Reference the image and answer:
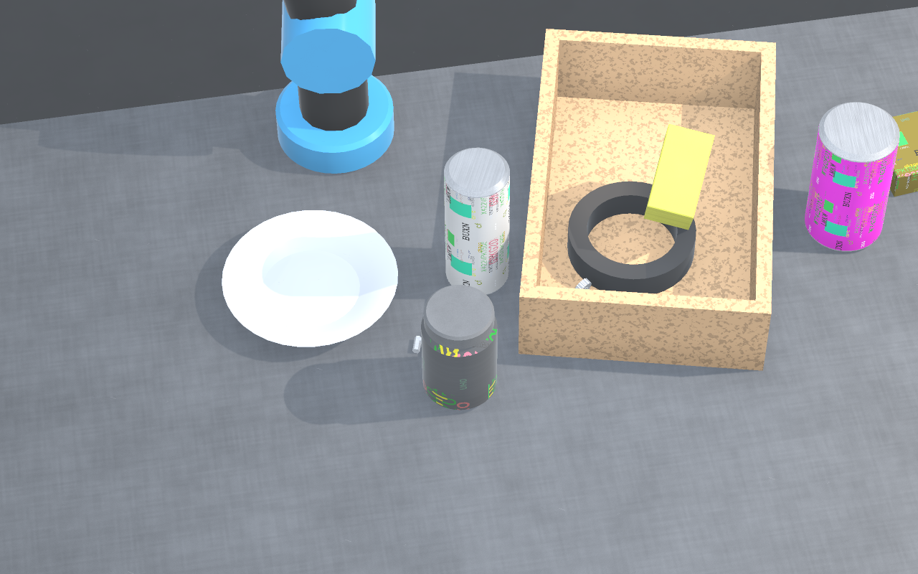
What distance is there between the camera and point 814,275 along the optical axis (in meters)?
2.075

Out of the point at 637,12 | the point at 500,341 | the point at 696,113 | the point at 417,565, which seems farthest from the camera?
the point at 637,12

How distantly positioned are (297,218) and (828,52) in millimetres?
516

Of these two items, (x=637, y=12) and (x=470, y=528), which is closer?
(x=470, y=528)

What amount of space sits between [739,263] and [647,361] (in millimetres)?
131

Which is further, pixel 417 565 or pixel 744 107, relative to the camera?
pixel 744 107

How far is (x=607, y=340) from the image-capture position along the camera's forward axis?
2000 mm

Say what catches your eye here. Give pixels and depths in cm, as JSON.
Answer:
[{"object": "jar", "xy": [459, 347], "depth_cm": 192.2}, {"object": "block", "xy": [679, 176], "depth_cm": 201.7}]

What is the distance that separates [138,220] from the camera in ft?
6.950

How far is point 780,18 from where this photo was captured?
107.89 inches

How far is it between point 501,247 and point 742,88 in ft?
0.974

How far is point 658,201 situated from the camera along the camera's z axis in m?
2.015

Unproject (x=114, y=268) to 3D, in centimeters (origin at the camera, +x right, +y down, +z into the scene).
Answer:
(-29.1, -1.5, 208.5)

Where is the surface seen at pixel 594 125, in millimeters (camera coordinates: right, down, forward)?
(119, -143, 2179)

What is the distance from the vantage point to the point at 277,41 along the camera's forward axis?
8.650 ft

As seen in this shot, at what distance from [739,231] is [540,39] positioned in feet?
2.161

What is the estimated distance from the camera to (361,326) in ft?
6.635

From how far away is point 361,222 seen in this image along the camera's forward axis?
2091 mm
